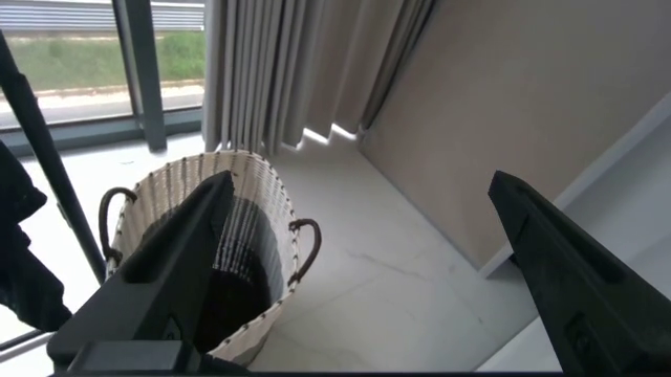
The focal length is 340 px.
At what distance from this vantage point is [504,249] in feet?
4.413

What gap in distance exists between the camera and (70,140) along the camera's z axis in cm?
133.9

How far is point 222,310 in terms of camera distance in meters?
0.979

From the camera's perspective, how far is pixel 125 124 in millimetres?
1451

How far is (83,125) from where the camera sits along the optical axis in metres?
1.376

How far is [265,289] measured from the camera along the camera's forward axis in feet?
3.184

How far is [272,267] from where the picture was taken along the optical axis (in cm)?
91.2

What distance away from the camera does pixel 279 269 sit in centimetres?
82.9
